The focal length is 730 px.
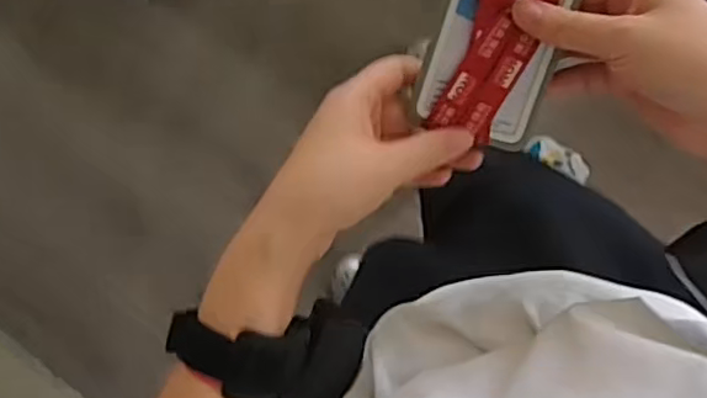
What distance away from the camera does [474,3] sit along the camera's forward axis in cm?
38.9

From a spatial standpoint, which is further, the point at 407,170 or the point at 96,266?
the point at 96,266

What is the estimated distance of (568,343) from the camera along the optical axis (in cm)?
36.4

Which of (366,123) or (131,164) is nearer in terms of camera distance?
(366,123)

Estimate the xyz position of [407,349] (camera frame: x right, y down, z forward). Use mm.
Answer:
(30, 87, 435)

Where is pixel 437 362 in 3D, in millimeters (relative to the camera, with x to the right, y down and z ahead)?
(46, 91, 424)

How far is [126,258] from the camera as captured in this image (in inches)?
55.14

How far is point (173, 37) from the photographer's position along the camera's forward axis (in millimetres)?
1344

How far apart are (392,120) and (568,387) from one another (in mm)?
163

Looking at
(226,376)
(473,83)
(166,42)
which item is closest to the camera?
(226,376)

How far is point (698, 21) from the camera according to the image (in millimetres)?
340

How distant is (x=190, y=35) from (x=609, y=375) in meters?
1.163

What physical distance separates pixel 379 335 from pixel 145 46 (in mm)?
1059

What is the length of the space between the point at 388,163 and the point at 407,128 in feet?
0.130

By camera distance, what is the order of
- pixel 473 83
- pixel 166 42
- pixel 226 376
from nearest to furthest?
1. pixel 226 376
2. pixel 473 83
3. pixel 166 42

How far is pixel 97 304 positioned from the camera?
1.409 metres

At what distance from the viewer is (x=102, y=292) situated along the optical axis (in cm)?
140.6

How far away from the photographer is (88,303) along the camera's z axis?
1.411 metres

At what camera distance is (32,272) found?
139.5cm

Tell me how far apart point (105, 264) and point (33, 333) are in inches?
8.20

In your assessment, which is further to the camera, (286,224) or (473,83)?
(473,83)

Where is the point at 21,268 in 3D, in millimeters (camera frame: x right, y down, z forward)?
(-658, 138, 1393)

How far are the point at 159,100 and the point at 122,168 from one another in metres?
0.153
